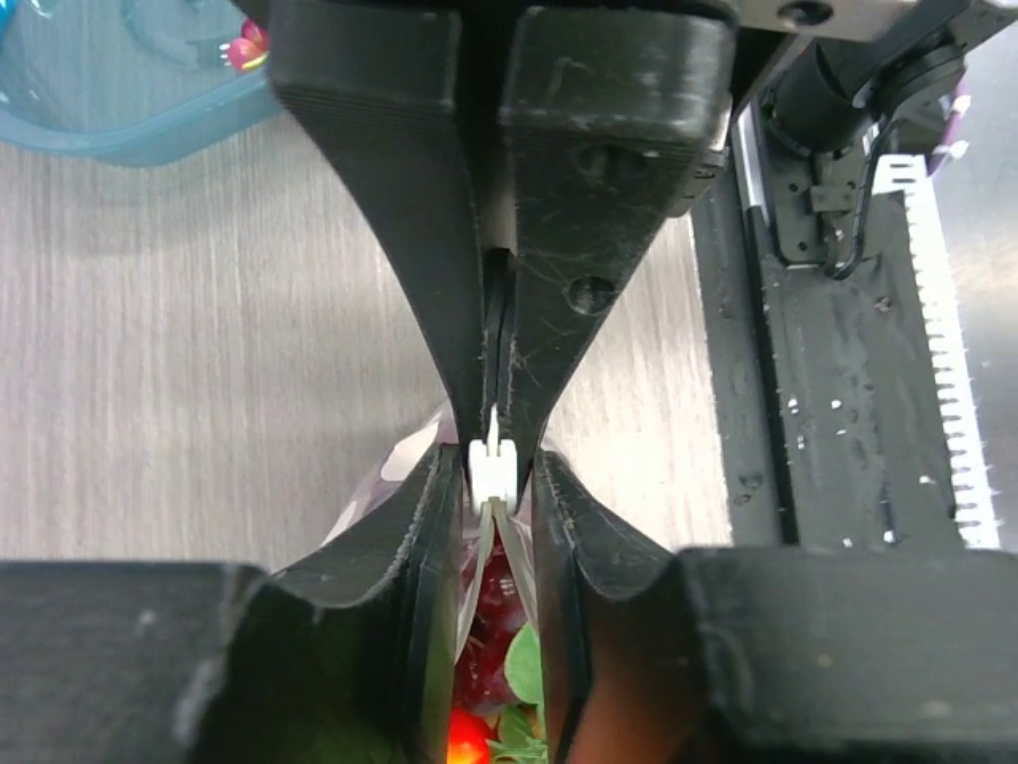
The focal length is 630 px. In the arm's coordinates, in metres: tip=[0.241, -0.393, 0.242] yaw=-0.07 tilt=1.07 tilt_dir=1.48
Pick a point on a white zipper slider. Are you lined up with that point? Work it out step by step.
White zipper slider: pixel (493, 462)
Going straight down, the gripper lands at: (496, 462)
Offset right in the image ≈ -0.001 m
Offset up in the image ≈ -0.001 m
Image right, in the arm's axes = (cos(yaw), sin(yaw)) = (cos(-0.07), sin(-0.07)) = (0.998, -0.070)
Image up, in the arm's axes = (-sin(yaw), cos(yaw)) = (0.070, 0.998)
Move = offset right · image right + offset up · image up = -0.001 · (0.998, -0.070) + (-0.001) · (0.070, 0.998) = (-0.001, -0.001) m
New position = tip + move = (0.241, -0.393) + (-0.001, -0.001) = (0.240, -0.394) m
Distance to move = √((-0.001)² + (-0.001)²) = 0.001 m
Lined up (within 0.02 m)? 0.001 < 0.02, so yes
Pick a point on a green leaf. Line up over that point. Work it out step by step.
Green leaf: pixel (524, 661)
Going straight down, the gripper lands at: (496, 462)
Offset right in the image ≈ 0.010 m
Offset up in the image ≈ -0.056 m
Image right, in the arm's axes = (cos(yaw), sin(yaw)) = (cos(-0.07), sin(-0.07)) = (0.998, -0.070)
Image up, in the arm's axes = (-sin(yaw), cos(yaw)) = (0.070, 0.998)
Move = offset right · image right + offset up · image up = 0.010 · (0.998, -0.070) + (-0.056) · (0.070, 0.998) = (0.006, -0.057) m
New position = tip + move = (0.241, -0.393) + (0.006, -0.057) = (0.247, -0.450) m
Distance to move = √(0.006² + (-0.057)²) = 0.057 m
Already lined up (within 0.02 m)? 0.057 ≥ 0.02, so no
